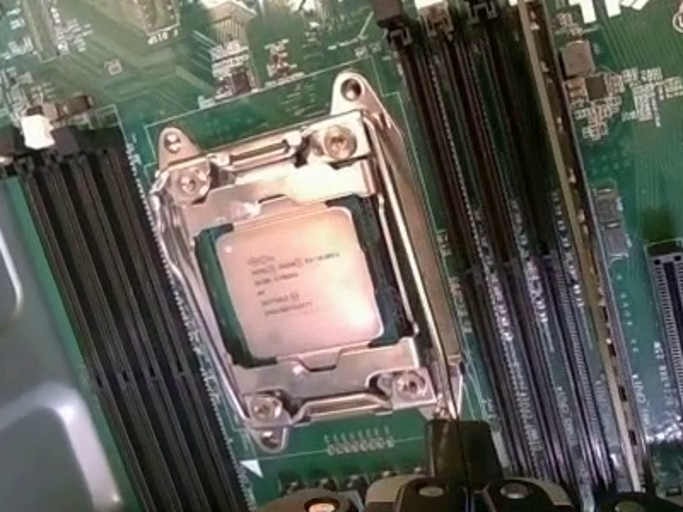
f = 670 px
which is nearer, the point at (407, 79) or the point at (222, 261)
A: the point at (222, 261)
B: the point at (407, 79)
B
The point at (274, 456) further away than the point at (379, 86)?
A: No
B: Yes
B
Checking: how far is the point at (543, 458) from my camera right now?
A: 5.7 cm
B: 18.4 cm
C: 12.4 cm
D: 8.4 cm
B
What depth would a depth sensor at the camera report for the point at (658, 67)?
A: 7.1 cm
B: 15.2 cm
B
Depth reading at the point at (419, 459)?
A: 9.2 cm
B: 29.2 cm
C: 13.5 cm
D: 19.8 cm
D
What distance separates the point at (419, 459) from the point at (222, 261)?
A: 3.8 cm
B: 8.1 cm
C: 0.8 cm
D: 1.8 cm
B
